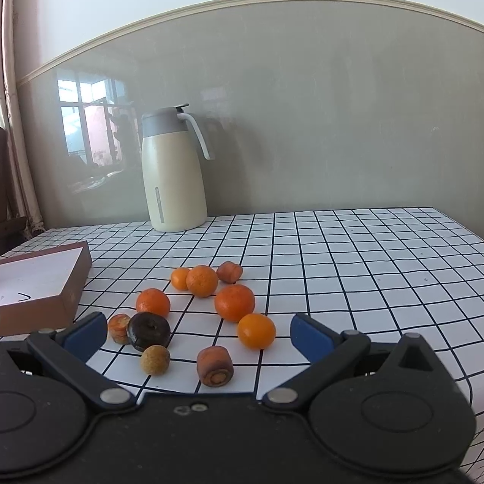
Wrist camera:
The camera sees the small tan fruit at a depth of 23.0 centimeters.
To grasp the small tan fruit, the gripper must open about 2.7 centimeters.
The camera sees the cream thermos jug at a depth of 57.9 centimeters.
